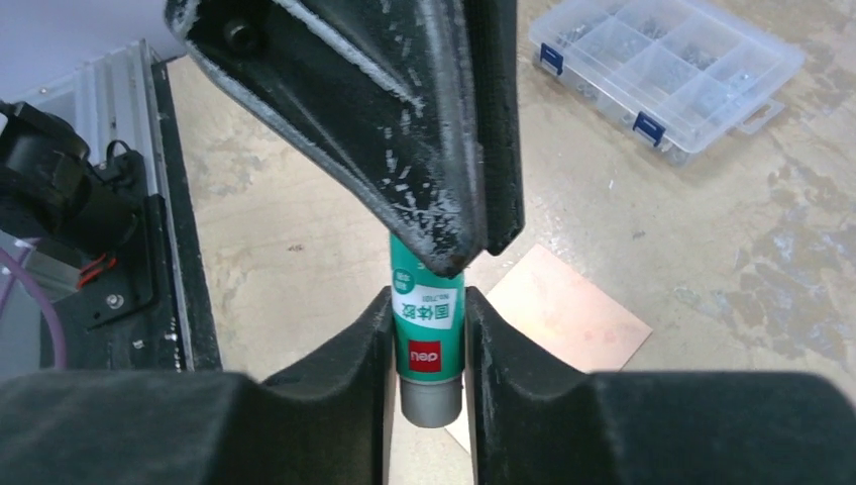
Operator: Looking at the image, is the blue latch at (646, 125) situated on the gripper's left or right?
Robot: Relative to my fingers, the blue latch at (646, 125) is on my right.
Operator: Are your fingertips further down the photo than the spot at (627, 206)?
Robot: Yes.
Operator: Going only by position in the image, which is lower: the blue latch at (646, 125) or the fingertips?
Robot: In the image, the fingertips appear lower than the blue latch at (646, 125).
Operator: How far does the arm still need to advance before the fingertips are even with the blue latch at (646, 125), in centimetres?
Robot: Moving straight along its axis, the tool tip reaches the level of the blue latch at (646, 125) after 24.4 centimeters.
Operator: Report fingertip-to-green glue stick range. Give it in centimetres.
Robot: Distance from the claw tips to the green glue stick is estimated at 3.9 centimeters.
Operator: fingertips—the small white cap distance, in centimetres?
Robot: Distance from the claw tips to the small white cap is estimated at 3.1 centimeters.
